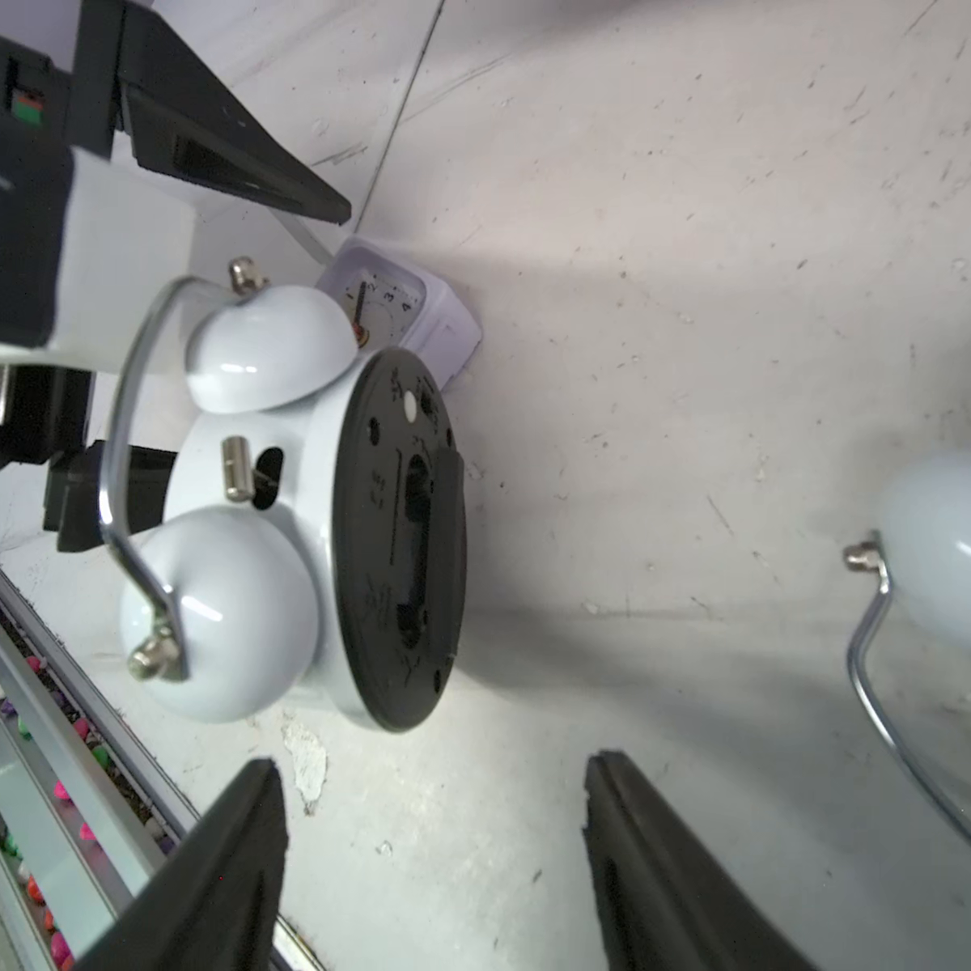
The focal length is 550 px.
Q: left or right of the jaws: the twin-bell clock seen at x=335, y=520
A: left
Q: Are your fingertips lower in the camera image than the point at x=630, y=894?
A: no
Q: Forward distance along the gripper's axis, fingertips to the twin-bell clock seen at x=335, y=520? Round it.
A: 2 centimetres
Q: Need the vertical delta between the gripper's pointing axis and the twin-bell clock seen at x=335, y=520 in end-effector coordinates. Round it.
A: up by 4 centimetres
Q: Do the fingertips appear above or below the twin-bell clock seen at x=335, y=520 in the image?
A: below
